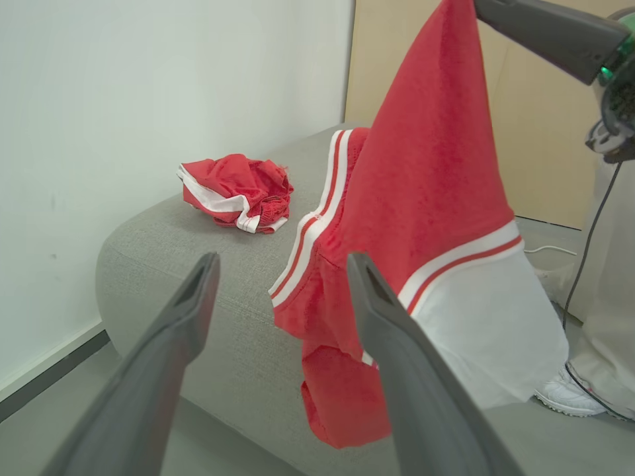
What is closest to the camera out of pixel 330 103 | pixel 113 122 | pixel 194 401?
pixel 194 401

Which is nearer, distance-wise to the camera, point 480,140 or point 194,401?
point 480,140

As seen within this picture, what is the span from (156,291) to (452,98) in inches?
16.21

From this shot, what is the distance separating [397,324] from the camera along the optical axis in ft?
0.282

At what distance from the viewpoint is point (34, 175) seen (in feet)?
1.544

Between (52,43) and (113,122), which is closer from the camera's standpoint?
(52,43)

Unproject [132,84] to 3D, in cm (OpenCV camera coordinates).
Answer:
(-35.8, -30.2, 58.9)

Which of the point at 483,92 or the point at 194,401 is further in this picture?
the point at 194,401

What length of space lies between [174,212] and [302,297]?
1.211 ft

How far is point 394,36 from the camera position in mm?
1263

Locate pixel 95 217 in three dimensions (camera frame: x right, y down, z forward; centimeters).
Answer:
(-43.9, -4.2, 58.7)

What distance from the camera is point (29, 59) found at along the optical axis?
42.6 centimetres

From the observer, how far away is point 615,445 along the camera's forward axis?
640 millimetres

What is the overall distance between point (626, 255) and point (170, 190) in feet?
3.068

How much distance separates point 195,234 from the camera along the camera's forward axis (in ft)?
1.532

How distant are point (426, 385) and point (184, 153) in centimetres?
80.1

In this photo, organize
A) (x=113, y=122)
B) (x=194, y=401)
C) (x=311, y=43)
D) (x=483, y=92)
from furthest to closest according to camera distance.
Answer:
(x=311, y=43)
(x=113, y=122)
(x=194, y=401)
(x=483, y=92)

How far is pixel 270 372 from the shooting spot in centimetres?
36.9

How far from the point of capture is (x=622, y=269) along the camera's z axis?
2.039 ft

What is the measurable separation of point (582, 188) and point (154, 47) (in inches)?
59.42

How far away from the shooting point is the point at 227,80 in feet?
2.671

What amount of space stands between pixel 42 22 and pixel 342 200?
1.837ft

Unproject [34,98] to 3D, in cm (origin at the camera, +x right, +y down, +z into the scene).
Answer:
(-43.9, -22.0, 44.5)
